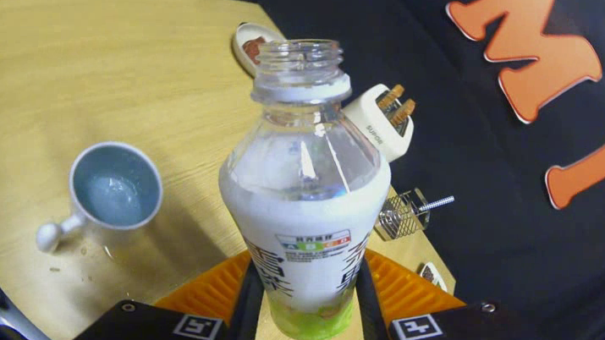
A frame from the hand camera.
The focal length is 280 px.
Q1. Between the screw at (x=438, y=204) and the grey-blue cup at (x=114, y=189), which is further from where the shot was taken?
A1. screw

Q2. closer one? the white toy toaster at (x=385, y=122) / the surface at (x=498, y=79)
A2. white toy toaster at (x=385, y=122)

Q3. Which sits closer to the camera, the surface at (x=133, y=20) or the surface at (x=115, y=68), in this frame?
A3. surface at (x=115, y=68)

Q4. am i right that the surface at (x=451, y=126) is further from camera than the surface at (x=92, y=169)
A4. yes

